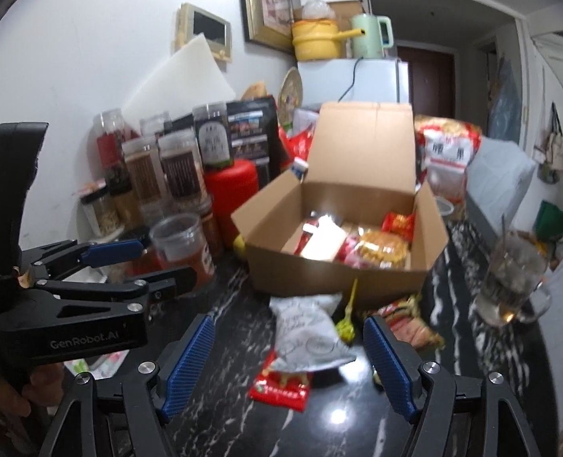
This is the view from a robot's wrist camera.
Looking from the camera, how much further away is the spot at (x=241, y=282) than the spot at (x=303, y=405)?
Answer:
18.3 centimeters
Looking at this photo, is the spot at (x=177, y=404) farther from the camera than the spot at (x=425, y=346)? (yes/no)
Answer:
No
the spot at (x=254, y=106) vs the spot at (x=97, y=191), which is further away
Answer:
The spot at (x=254, y=106)
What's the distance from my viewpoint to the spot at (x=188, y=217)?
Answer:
36.3 centimeters
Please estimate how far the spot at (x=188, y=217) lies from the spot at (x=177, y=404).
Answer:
32.6 centimeters
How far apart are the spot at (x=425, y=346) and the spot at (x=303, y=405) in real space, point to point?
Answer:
13.9 centimeters
